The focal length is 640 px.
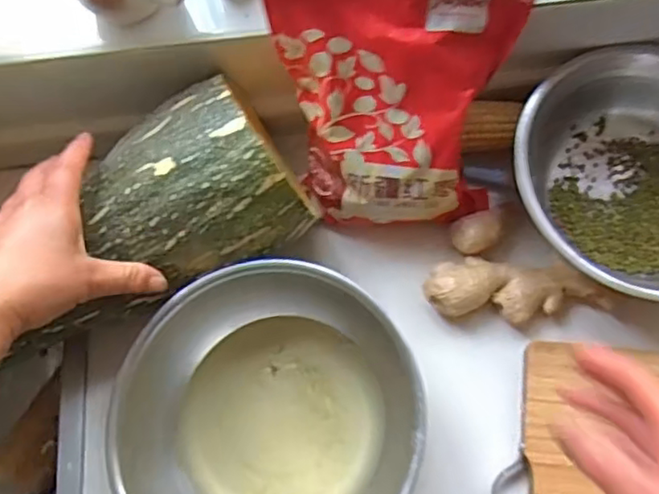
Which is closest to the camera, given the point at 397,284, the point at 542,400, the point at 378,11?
the point at 378,11

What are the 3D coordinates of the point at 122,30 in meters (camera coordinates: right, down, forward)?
(-0.169, -0.178, 0.522)

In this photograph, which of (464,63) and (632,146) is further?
(632,146)

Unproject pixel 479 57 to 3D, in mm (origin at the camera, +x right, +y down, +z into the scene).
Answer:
(113, -143, 464)

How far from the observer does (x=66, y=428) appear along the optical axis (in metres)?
0.56

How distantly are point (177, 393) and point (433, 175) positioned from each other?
271 millimetres

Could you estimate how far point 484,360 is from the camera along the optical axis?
547 mm

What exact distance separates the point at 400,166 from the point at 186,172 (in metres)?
0.17

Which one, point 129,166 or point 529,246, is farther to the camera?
point 529,246

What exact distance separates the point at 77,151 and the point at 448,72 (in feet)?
0.93

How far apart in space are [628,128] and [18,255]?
53.8 cm

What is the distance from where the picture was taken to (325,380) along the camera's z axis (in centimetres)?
55.8

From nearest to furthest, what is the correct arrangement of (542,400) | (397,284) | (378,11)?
(378,11) → (542,400) → (397,284)

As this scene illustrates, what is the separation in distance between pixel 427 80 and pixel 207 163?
175 mm

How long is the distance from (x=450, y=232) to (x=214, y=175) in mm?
221

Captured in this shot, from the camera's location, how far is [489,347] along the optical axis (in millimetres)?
550

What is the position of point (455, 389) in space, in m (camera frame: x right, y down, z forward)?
(0.107, 0.119, 0.545)

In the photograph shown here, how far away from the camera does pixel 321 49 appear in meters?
0.48

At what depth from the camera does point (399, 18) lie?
447 millimetres

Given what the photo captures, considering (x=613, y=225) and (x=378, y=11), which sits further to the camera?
(x=613, y=225)

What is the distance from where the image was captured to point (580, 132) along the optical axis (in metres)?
0.61

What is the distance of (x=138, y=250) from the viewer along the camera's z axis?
0.48 meters

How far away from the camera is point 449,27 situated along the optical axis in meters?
0.46
